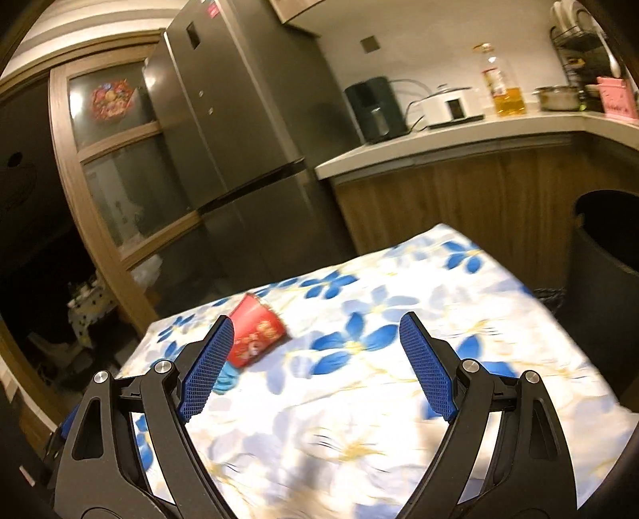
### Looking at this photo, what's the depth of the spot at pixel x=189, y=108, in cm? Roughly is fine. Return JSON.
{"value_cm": 81}

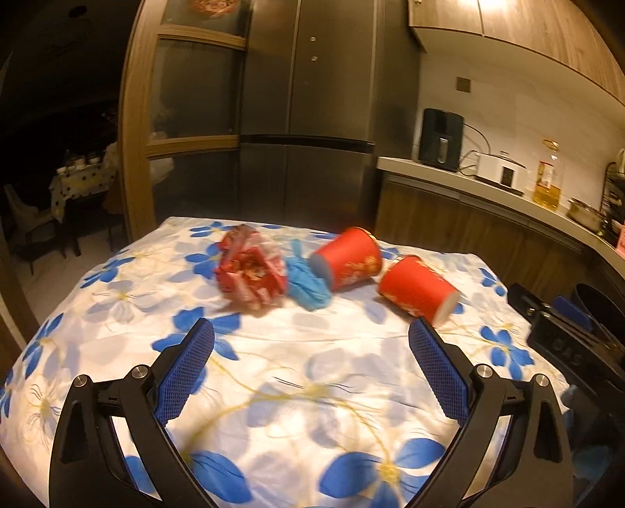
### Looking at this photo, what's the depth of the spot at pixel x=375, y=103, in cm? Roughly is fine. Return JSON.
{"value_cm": 71}

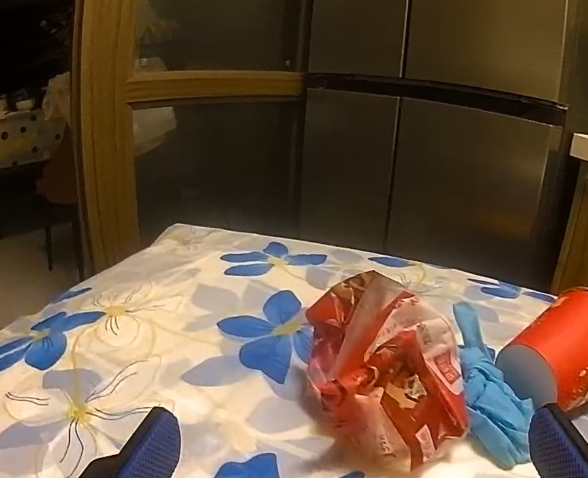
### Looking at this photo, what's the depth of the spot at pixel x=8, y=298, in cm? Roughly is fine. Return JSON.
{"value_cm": 162}

